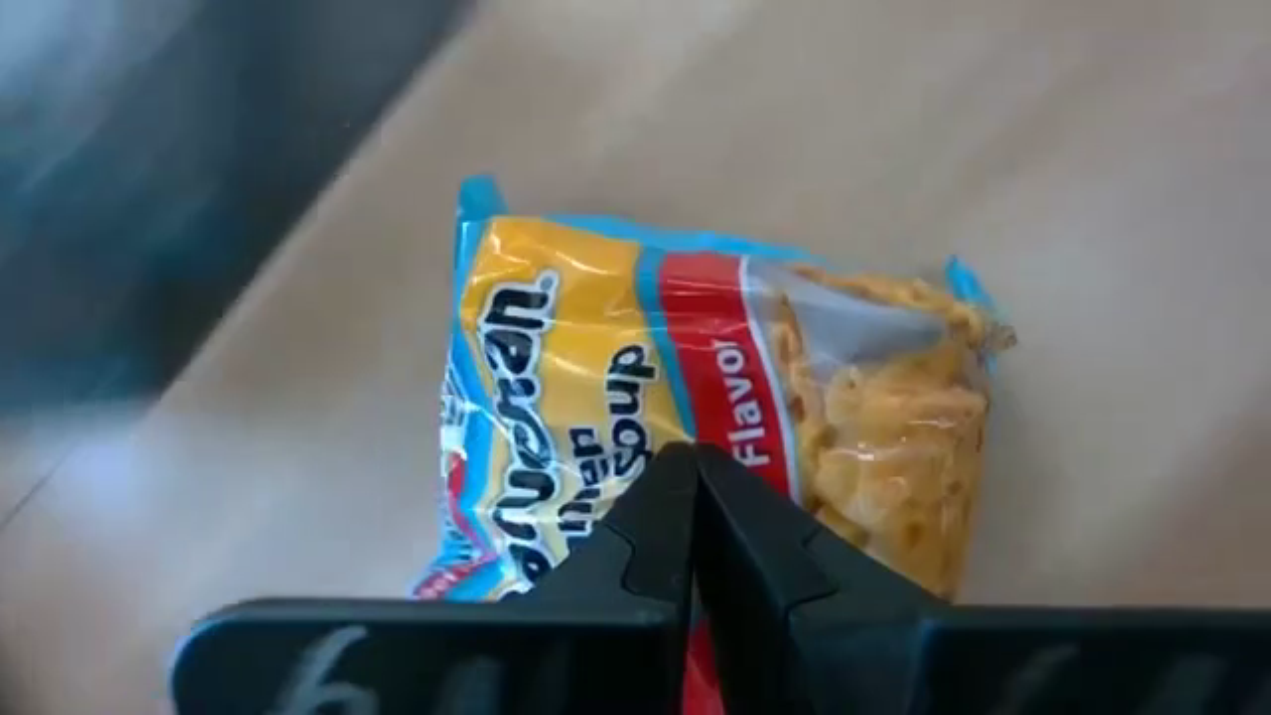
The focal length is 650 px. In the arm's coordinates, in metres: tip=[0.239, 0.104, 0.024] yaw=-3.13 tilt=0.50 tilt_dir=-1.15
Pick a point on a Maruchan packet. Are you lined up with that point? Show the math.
Maruchan packet: pixel (694, 429)
Going straight down, the gripper lands at: (719, 465)
Error right in the image ≈ -0.001 m
Error up in the image ≈ 0.007 m
Image right, in the arm's axes = (cos(yaw), sin(yaw)) = (cos(-3.13), sin(-3.13)) = (-1.000, -0.012)
Image up, in the arm's axes = (-sin(yaw), cos(yaw)) = (0.012, -1.000)
Move = error right × image right + error up × image up = -0.001 × (-1.000, -0.012) + 0.007 × (0.012, -1.000) = (0.001, -0.007) m
New position = tip + move = (0.239, 0.104) + (0.001, -0.007) = (0.240, 0.097) m
Distance to move = √(0.001² + (-0.007)²) = 0.007 m
Lined up (within 0.02 m)? 0.007 < 0.02, so yes
